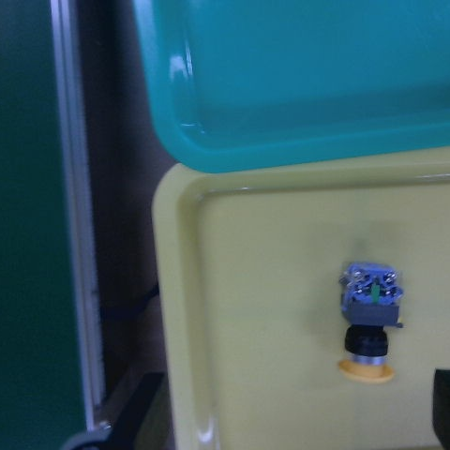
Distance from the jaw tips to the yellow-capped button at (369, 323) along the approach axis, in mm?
116mm ahead.
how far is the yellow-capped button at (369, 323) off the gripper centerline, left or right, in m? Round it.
Roughly 0.05m to the right for the yellow-capped button at (369, 323).
